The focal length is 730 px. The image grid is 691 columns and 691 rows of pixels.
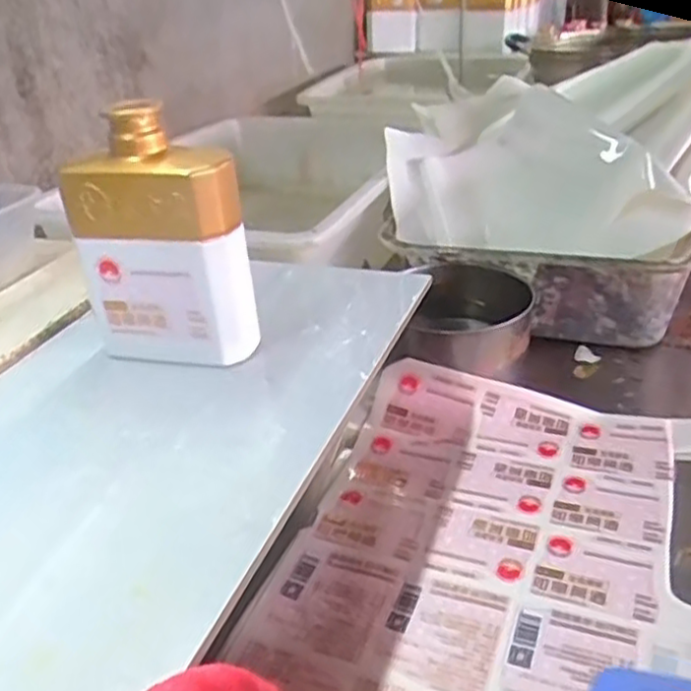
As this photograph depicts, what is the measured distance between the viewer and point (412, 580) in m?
0.47

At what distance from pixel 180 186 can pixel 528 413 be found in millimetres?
337

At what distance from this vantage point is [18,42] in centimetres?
76.6

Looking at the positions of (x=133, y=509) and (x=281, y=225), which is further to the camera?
(x=281, y=225)

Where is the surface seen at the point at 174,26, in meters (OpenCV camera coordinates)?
(-0.240, -0.448, 1.018)

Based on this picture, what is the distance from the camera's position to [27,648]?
21.37 inches

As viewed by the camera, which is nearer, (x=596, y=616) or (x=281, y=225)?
(x=596, y=616)

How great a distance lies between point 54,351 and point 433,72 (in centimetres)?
138.7

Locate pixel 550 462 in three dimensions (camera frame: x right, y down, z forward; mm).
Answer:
(157, 89, 556)

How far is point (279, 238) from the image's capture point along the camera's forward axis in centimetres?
67.1

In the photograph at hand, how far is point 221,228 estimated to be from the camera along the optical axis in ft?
1.47

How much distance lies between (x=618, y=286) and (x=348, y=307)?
262mm

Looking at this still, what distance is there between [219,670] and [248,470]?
24.6 centimetres

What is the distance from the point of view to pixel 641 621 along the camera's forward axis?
42.4cm

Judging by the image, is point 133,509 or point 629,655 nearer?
point 629,655

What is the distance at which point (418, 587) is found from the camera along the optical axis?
0.46 m

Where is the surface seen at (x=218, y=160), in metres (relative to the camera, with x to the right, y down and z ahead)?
(-0.080, -0.115, 0.453)

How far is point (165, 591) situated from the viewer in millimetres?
562

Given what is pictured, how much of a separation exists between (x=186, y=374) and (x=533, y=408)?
28.4 centimetres

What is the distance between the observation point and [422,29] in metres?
1.69

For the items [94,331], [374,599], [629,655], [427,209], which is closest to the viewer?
[629,655]

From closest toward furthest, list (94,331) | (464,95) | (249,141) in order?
(94,331) < (464,95) < (249,141)

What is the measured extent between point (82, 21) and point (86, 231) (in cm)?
52.4
